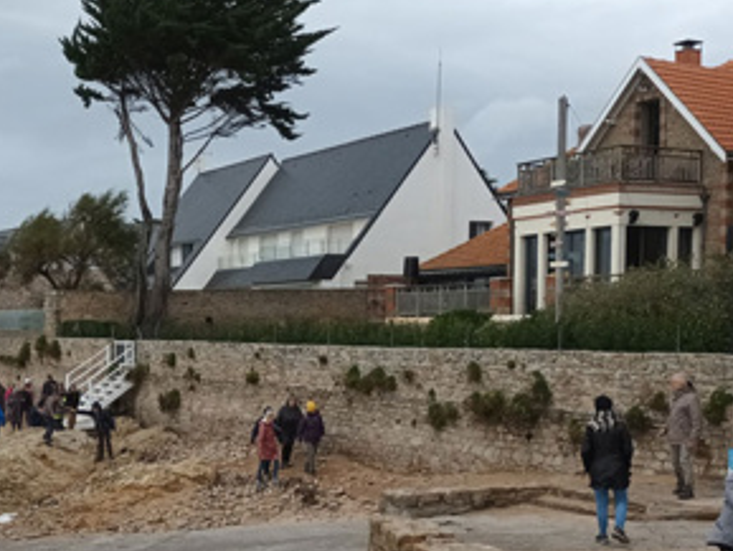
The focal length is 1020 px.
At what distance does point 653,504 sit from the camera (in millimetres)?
11194

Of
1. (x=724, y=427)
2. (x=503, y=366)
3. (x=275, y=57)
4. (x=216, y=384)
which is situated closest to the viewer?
(x=724, y=427)

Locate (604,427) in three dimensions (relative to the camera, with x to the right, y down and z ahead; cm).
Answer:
(205, 135, 935)

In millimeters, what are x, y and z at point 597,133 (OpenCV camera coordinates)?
(5319, -3307, 25569)

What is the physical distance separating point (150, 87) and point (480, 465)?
15865 millimetres

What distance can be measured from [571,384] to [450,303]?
11244 millimetres

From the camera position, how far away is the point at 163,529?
1317cm

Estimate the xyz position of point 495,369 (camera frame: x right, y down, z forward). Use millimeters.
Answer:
(1995, 1495, 16600)

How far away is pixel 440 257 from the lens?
33.1 meters

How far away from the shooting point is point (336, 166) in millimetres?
41117

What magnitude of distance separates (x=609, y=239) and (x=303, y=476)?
8830 mm

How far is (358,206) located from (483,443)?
815 inches

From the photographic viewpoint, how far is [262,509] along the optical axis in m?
14.6

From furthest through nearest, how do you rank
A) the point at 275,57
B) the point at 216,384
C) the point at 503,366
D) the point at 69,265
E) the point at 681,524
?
1. the point at 69,265
2. the point at 275,57
3. the point at 216,384
4. the point at 503,366
5. the point at 681,524

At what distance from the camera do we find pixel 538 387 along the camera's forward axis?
15.8m

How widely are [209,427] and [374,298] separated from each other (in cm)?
1062

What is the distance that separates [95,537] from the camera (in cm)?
1175

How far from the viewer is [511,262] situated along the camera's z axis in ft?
84.2

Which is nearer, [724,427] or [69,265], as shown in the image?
[724,427]

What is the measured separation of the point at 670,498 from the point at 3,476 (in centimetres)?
999

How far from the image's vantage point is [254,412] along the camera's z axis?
2105cm

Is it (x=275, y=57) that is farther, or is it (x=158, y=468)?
(x=275, y=57)

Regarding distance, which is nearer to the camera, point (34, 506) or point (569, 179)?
point (34, 506)
